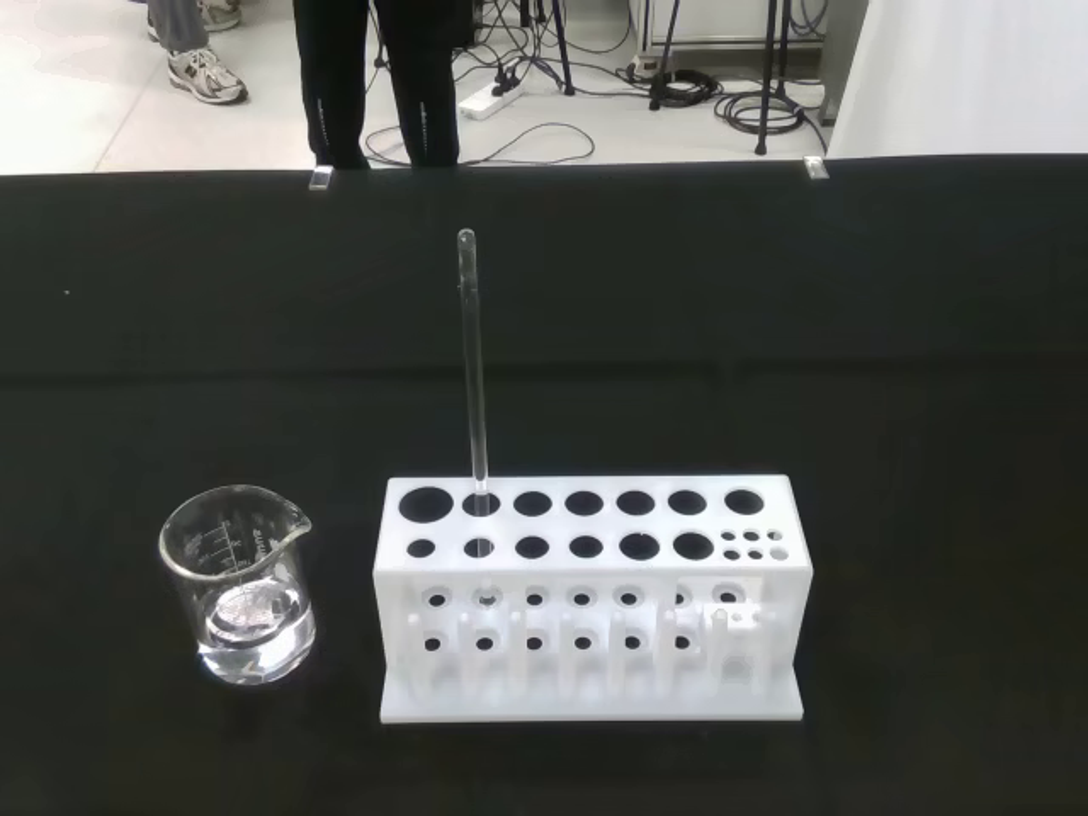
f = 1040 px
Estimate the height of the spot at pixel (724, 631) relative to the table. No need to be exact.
5 cm

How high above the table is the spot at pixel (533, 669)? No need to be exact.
2 cm

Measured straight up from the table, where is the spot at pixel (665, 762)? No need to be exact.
0 cm

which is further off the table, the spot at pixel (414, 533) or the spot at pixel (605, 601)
the spot at pixel (414, 533)

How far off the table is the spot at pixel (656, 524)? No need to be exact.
9 cm

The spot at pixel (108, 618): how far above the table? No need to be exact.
0 cm

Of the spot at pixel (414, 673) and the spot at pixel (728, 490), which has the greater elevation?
the spot at pixel (728, 490)

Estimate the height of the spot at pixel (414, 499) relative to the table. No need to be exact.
8 cm

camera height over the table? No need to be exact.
50 cm

